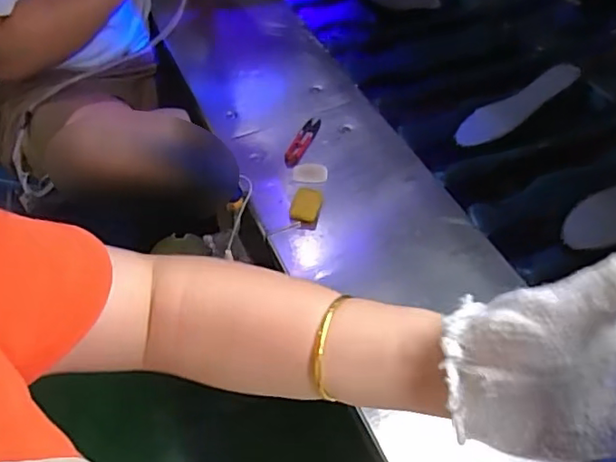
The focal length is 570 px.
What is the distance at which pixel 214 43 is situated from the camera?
1.030 meters

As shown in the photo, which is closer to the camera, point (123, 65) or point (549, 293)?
point (549, 293)

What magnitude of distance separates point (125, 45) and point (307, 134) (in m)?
0.428

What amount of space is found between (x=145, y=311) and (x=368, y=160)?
1.677 feet

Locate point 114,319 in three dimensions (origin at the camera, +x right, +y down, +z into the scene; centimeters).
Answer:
(-10.9, 5.0, 32.1)

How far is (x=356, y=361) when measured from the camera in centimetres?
30.8

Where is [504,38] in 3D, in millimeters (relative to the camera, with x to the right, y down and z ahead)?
(370, -363, 1074)

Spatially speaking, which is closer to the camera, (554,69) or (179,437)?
(554,69)

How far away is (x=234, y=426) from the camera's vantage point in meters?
1.198

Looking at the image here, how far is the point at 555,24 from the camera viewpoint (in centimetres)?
108.4

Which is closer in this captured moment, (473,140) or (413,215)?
(413,215)

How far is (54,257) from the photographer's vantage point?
28.7 cm

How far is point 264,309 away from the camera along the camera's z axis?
1.049 feet

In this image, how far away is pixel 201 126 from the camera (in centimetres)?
92.0

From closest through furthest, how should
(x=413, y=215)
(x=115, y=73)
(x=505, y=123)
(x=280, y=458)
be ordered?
(x=413, y=215) < (x=505, y=123) < (x=115, y=73) < (x=280, y=458)

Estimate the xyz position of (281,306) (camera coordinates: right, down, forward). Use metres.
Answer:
(-0.015, 0.043, 0.321)

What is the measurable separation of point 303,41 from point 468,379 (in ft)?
2.700

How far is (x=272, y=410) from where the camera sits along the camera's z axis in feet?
3.871

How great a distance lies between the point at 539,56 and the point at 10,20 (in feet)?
2.845

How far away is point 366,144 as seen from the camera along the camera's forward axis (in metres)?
0.808

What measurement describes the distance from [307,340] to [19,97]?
2.783 feet

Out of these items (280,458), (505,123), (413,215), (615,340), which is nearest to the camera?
(615,340)

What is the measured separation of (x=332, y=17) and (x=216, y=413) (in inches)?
33.28
